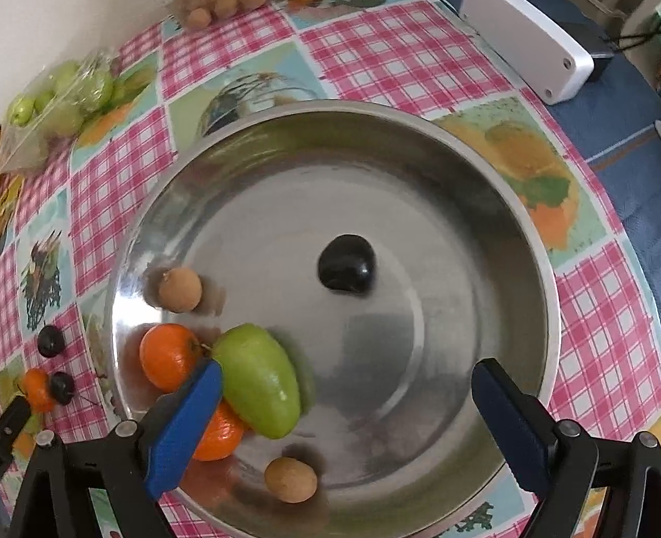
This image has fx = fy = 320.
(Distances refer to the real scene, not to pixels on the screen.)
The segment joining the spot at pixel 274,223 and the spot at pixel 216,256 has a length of 0.039 m.
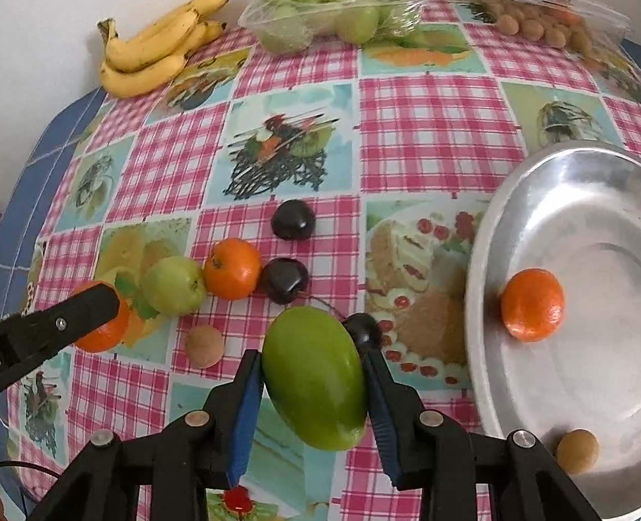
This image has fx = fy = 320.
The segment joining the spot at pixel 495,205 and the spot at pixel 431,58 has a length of 0.179 m.
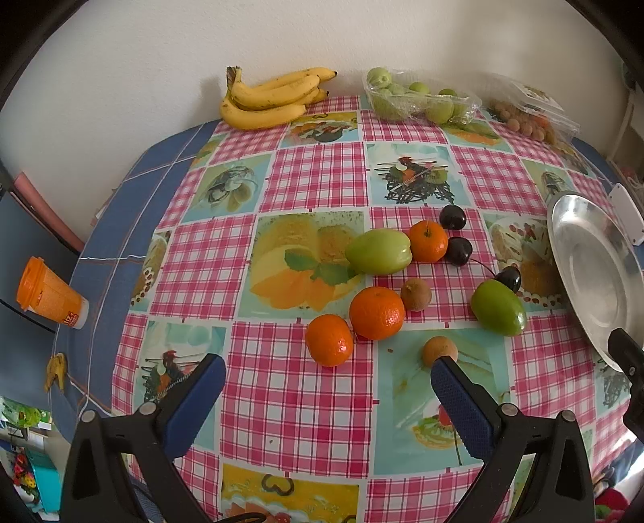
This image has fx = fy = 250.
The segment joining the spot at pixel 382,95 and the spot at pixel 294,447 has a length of 0.409 m.
